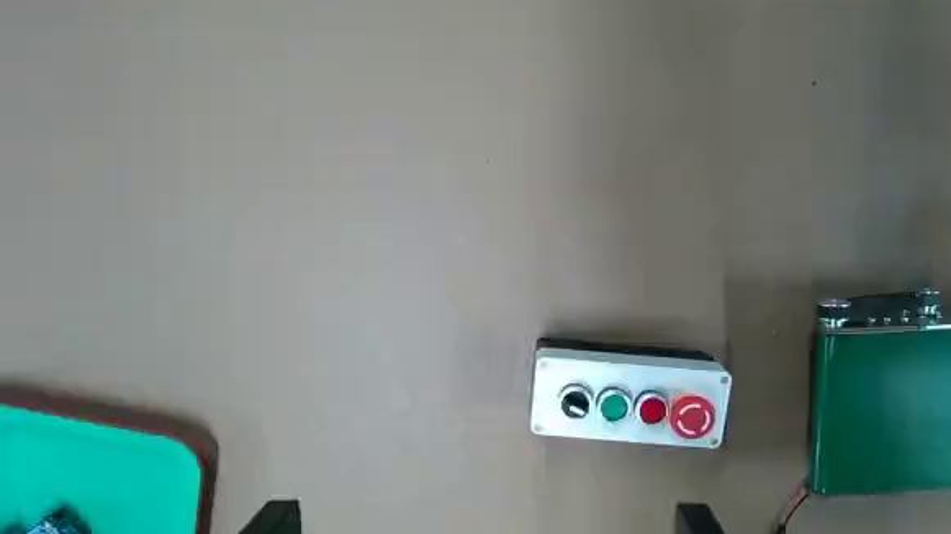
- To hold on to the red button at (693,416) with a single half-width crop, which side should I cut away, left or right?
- left
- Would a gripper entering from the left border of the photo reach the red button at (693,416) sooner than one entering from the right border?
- no
